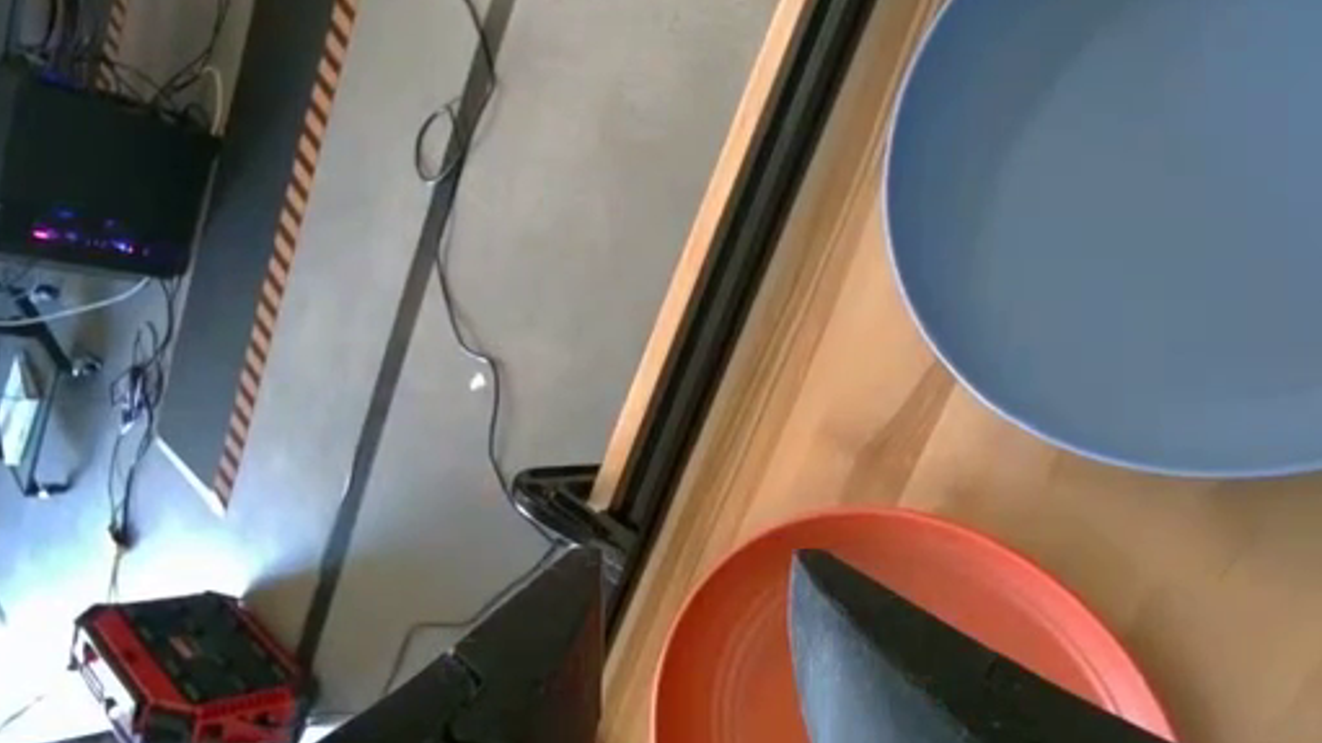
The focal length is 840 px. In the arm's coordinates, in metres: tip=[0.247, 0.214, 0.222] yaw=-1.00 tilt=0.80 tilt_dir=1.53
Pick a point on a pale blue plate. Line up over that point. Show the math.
Pale blue plate: at (1170, 187)
Spot straight below the gripper: (1095, 537)
Gap right in the image: about 0.029 m
Gap up in the image: about 0.115 m
Image right, in the arm's axes = (cos(yaw), sin(yaw)) = (cos(-1.00), sin(-1.00)) = (0.540, -0.841)
Image up, in the arm's axes = (-sin(yaw), cos(yaw)) = (0.841, 0.540)
Move = gap right * image right + gap up * image up = 0.029 * (0.540, -0.841) + 0.115 * (0.841, 0.540) = (0.112, 0.038) m
Goal = tip + move = (0.247, 0.214) + (0.112, 0.038) = (0.359, 0.252) m
Distance to move = sqrt(0.112^2 + 0.038^2) = 0.118 m
Lined up already (within 0.02 m)? 0.118 >= 0.02, so no
